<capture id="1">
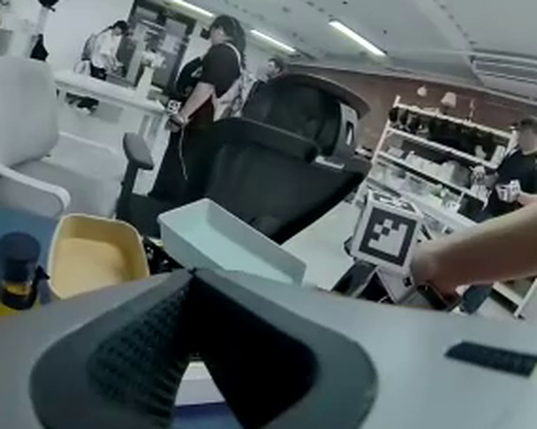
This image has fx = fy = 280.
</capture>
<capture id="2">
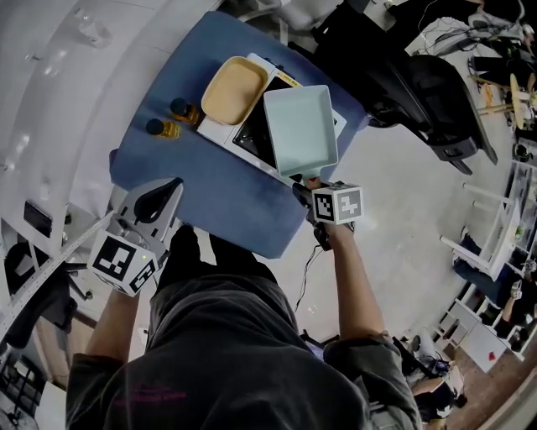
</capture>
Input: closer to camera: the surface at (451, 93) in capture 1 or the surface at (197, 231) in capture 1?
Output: surface at (197, 231) in capture 1
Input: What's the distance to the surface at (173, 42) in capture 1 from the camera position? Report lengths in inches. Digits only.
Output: 147.1
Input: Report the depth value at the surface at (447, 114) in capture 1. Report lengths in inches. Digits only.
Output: 152.6
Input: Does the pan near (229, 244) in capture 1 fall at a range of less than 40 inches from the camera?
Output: Yes.
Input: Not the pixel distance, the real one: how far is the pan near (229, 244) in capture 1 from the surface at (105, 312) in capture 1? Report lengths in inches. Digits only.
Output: 16.1
